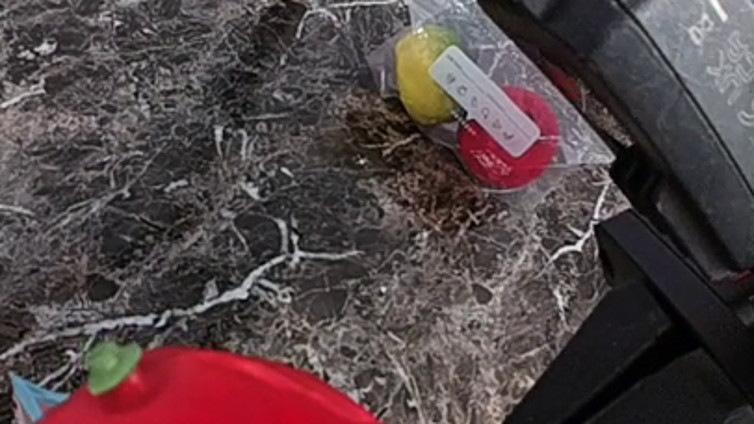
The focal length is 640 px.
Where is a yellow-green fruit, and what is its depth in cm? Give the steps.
Position in the image: (429, 106)
Opposite edges: (427, 26), (427, 123)
Size in the image = 123 - 26 = 97 px
True size: about 7.0 cm
Distance from the camera = focal length * true size / size in the image = 640 * 7.0 / 97 = 46.2 cm
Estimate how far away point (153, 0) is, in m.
0.429
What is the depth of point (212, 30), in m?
0.439
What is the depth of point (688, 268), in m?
0.114
